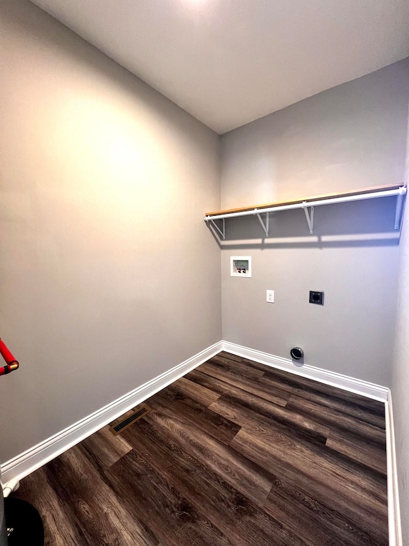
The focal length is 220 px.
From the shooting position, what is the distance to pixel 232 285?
244 centimetres

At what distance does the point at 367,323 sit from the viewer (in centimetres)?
168

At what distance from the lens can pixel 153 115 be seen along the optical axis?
172 cm

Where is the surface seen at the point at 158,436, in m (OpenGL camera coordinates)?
(-0.29, -1.03, -1.39)

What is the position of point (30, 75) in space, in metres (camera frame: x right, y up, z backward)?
(-0.89, 1.01, -1.12)

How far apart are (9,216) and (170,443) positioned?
154 cm

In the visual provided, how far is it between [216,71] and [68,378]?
226 centimetres

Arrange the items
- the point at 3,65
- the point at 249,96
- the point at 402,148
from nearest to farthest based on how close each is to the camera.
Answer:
the point at 3,65 < the point at 402,148 < the point at 249,96

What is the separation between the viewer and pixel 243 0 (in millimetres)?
1110

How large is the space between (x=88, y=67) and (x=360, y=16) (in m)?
1.56

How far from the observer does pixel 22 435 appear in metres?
1.16

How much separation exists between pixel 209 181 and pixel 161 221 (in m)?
0.81

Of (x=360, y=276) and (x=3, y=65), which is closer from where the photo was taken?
(x=3, y=65)

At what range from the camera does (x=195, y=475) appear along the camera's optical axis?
3.76ft

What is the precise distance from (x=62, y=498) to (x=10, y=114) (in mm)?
1871

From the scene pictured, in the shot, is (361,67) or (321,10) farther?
(361,67)

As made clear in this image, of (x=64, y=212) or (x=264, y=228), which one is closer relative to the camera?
(x=64, y=212)

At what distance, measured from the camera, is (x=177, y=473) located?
1158 millimetres

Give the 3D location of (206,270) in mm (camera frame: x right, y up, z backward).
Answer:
(24, 27, -2314)

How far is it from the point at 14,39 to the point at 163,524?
234 centimetres

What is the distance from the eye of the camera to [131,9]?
3.73 ft

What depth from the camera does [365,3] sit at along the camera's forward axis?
111cm

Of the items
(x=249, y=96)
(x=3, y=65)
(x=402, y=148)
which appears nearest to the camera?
(x=3, y=65)
